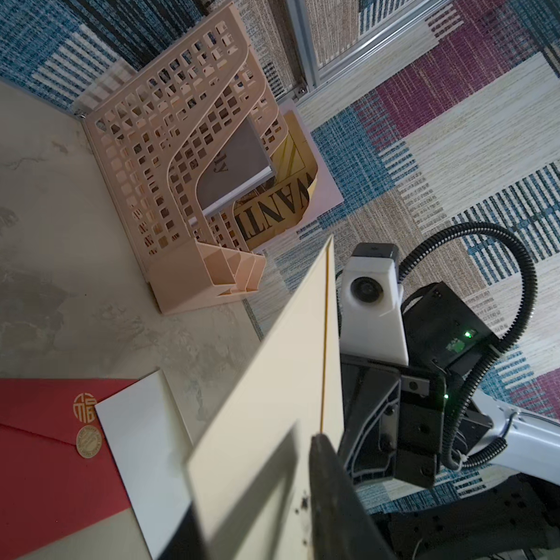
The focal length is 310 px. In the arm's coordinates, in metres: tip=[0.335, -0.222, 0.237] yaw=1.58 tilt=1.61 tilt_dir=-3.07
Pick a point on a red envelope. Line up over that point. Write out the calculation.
Red envelope: pixel (8, 491)
Where the gripper would land: (278, 448)
Gap right in the picture ≈ 0.001 m
Gap up in the picture ≈ 0.070 m, after correcting for the viewing angle (in raw pixels, the point is below the landing spot)
Picture right, in the arm's axes = (cos(yaw), sin(yaw)) = (cos(1.58), sin(1.58)) = (-0.009, 1.000)
Picture up, in the arm's axes = (-sin(yaw), cos(yaw)) = (-1.000, -0.009)
Move = gap right · picture right + gap up · picture up = 0.001 · (-0.009, 1.000) + 0.070 · (-1.000, -0.009) = (-0.070, 0.000) m
Target = tip + move = (0.335, -0.222) + (-0.070, 0.000) = (0.265, -0.222) m
Length of the move = √((-0.070)² + 0.000²) = 0.070 m
Lined up before the move (within 0.02 m)? 0.070 ≥ 0.02, so no
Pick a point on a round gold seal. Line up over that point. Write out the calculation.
Round gold seal: pixel (89, 440)
Where the gripper would land: (278, 448)
Gap right in the picture ≈ 0.029 m, after correcting for the viewing angle (in raw pixels, the point is left of the landing spot)
Gap up in the picture ≈ 0.129 m
Picture right, in the arm's axes = (cos(yaw), sin(yaw)) = (cos(1.58), sin(1.58)) = (-0.009, 1.000)
Picture up, in the arm's axes = (-sin(yaw), cos(yaw)) = (-1.000, -0.009)
Move = gap right · picture right + gap up · picture up = 0.029 · (-0.009, 1.000) + 0.129 · (-1.000, -0.009) = (-0.129, 0.028) m
Target = tip + move = (0.335, -0.222) + (-0.129, 0.028) = (0.206, -0.194) m
Length of the move = √((-0.129)² + 0.028²) = 0.132 m
Lined up before the move (within 0.02 m)? 0.132 ≥ 0.02, so no
